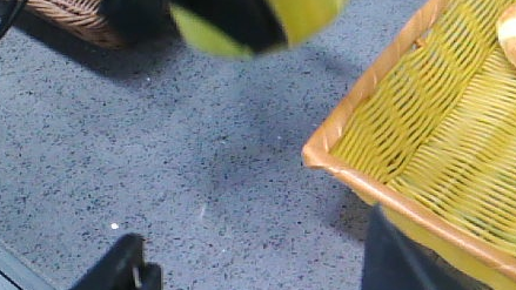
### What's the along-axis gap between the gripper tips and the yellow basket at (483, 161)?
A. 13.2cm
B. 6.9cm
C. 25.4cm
C

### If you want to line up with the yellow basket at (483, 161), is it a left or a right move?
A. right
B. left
A

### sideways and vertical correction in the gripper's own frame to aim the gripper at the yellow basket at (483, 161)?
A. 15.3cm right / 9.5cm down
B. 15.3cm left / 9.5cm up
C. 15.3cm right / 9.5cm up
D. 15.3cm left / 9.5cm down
A

